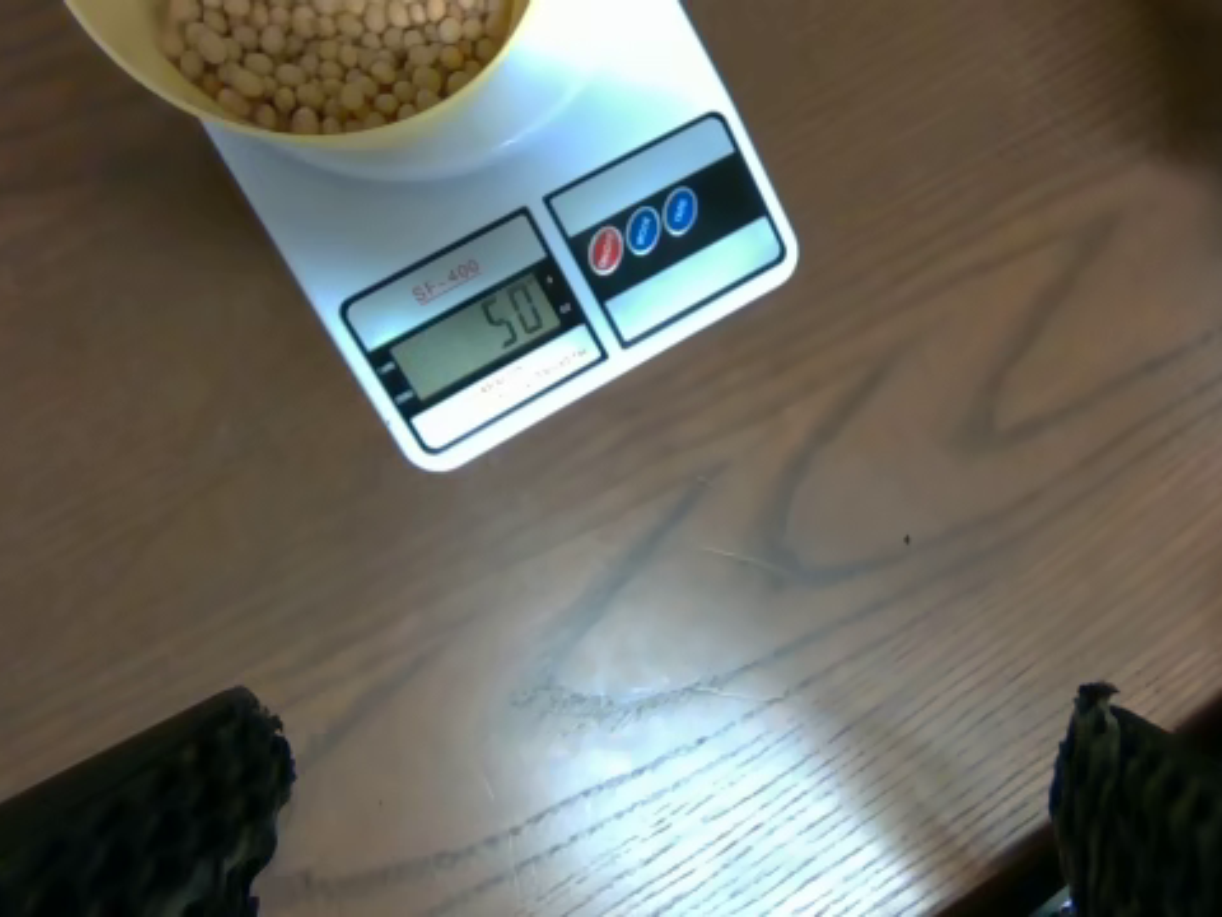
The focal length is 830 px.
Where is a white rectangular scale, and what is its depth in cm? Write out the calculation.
Pixel: (609, 138)
Edge pixels: (309, 296), (714, 66)
Apparent size = sqrt((714 - 309)^2 + (296 - 66)^2) = 466 px
Physical size: about 15.2 cm
Distance from the camera = focal length * physical size / apparent size = 830 * 15.2 / 466 = 27.1 cm
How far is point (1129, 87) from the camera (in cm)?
33.3
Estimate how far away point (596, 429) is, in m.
0.294
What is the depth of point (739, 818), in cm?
30.8
